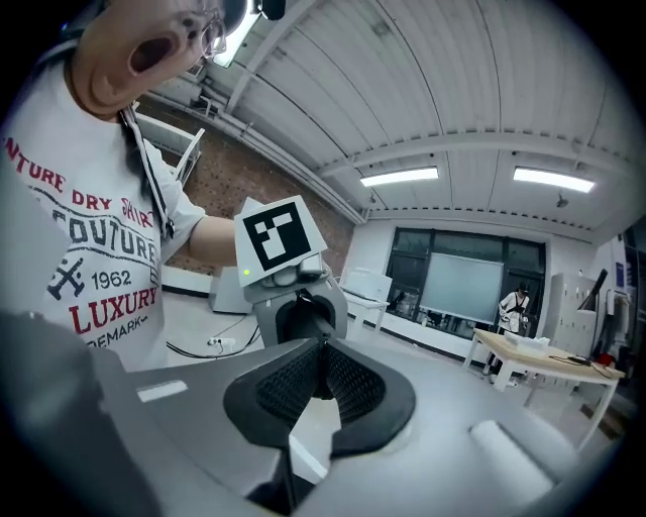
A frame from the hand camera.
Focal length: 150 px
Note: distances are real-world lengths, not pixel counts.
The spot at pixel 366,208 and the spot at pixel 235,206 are 10.0 feet apart.
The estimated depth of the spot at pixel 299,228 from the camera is 0.5 feet.
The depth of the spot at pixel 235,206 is 7.3 feet.
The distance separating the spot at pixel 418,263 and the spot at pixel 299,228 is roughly 12.3 feet.
